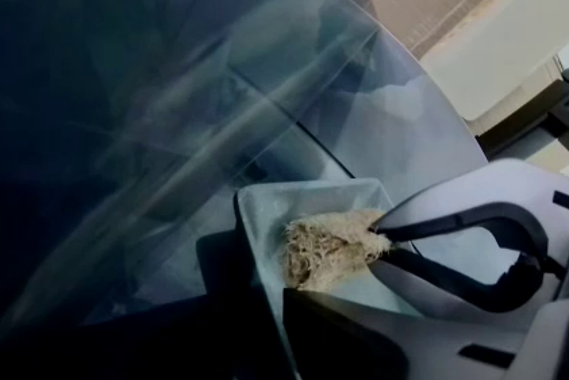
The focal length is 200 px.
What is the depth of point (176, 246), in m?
0.117
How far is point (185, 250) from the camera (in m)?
0.119
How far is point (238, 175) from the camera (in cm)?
15.8
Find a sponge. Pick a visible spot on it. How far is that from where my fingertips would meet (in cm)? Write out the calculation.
Where the fingertips would meet: at (273, 285), depth: about 11.0 cm
Sponge: at (329, 249), depth: about 10.3 cm
Forward = object depth - fingertip depth = 10.3 - 11.0 = -0.7 cm
Right of the fingertips: about 2.9 cm
Down from the fingertips: about -2.3 cm
Distance = sqrt(forward^2 + right^2 + down^2) = sqrt((-0.7)^2 + 2.9^2 + (-2.3)^2) = 3.8 cm
